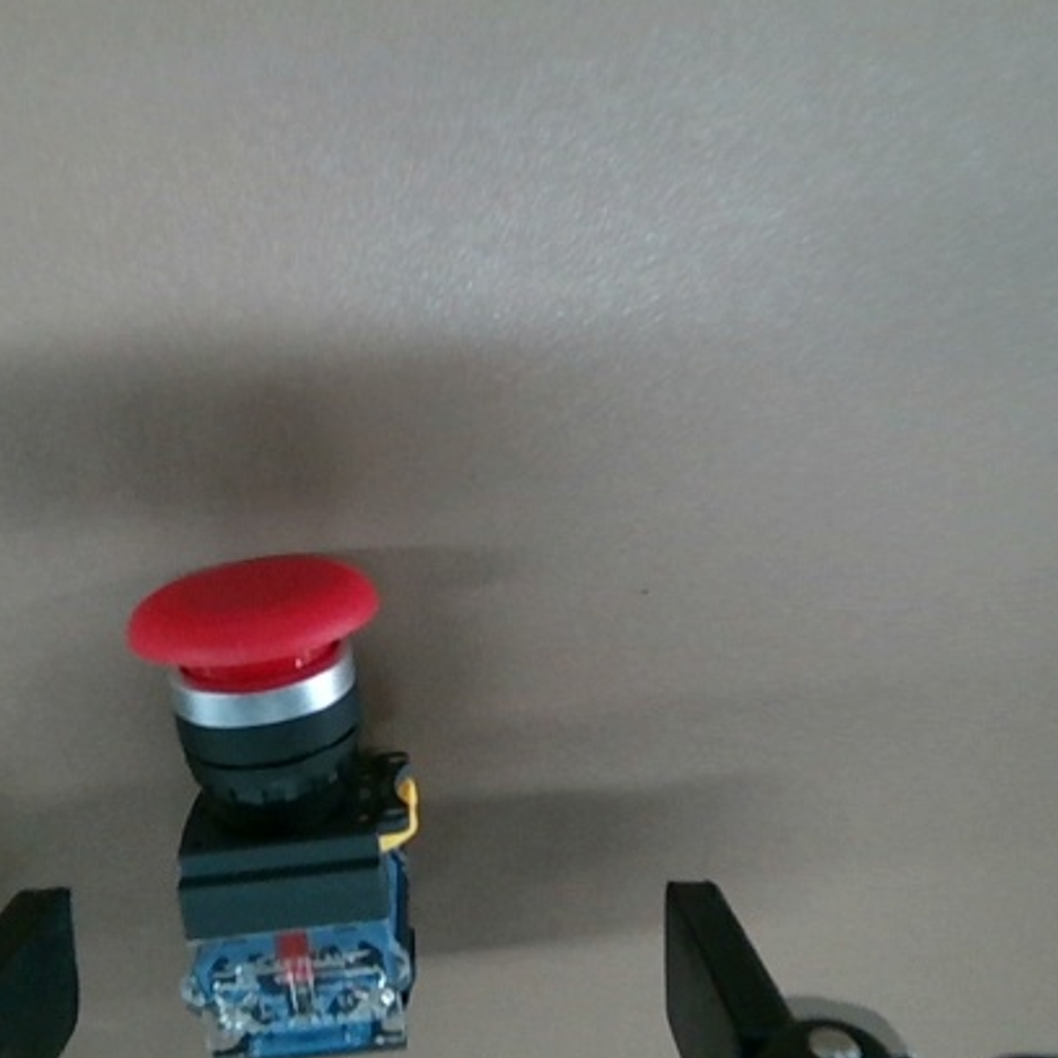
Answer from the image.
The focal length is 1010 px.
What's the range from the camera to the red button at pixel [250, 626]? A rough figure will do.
roughly 16 cm
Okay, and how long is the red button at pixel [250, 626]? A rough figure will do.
roughly 4 cm
